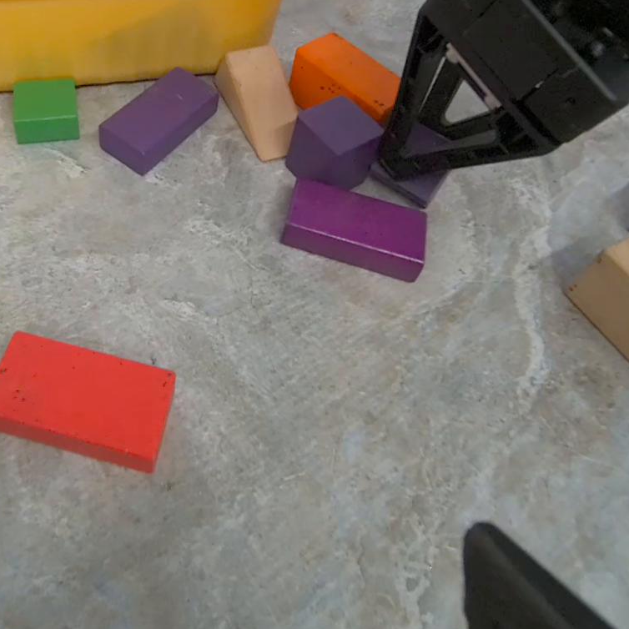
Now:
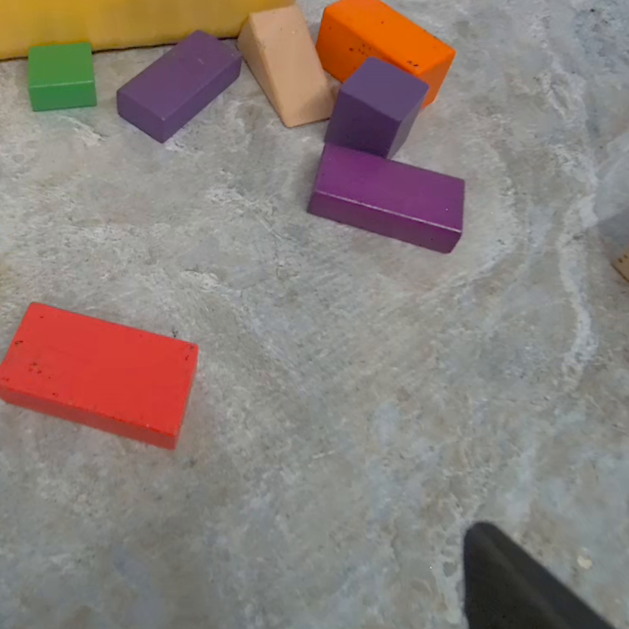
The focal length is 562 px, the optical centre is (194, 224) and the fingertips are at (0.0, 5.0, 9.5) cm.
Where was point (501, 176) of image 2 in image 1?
[462, 208]
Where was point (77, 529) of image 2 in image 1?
[59, 551]
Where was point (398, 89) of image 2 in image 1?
[365, 126]
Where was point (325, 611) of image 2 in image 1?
[295, 626]
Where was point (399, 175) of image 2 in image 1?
[366, 208]
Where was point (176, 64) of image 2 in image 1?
[156, 100]
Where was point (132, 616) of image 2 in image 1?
out of view
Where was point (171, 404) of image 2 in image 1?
[149, 429]
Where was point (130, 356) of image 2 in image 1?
[110, 383]
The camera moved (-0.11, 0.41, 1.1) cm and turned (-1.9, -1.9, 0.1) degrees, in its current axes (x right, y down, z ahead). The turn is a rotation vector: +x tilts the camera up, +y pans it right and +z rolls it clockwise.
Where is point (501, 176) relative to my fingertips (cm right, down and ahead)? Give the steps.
In image 1: (462, 208)
Lens distortion: small
With the camera's turn undone = (462, 208) rotated by (1.9, 1.9, -0.1) degrees = (486, 188)
Disparity in x = 486 - 501 = -15 px
Pixels from centre = 486 - 194 = 292 px
Depth = (focal length × move right - pixels from centre × move ahead) / disparity = (562 × (-0.11) - 292 × 1.1) / (-15) = (-61.82 - 321.2) / (-15) = -383.02 / (-15) = 25.5 cm
Right of the camera = (x - centre x) × depth / focal length = (501 - 194) × 25.5 / 562 = 13.9 cm
Down from the camera = (y - centre y) × depth / focal length = (176 - 224) × 25.5 / 562 = -2.2 cm
Offset = (right, down, depth) - fingertips = (13.9, -2.2, 25.5) - (0.0, 5.0, 9.5) = (13.9, -7.2, 16.0) cm
Would closing now pinch that exact spot? no
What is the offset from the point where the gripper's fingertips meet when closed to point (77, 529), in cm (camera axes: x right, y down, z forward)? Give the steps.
In image 1: (59, 551)
Lens distortion: small
With the camera's turn undone = (59, 551) rotated by (1.9, 1.9, -0.1) degrees = (81, 524)
Disparity in y = 524 - 529 = -5 px, too small to triangulate
Depth by eye ≈ 16.6 cm
Right of the camera ≈ -3.4 cm
Down from the camera ≈ 8.4 cm
Offset = (right, down, depth) - fingertips = (-3.4, 8.4, 16.6) - (0.0, 5.0, 9.5) = (-3.4, 3.4, 7.1) cm
Would closing now pinch that exact spot? no
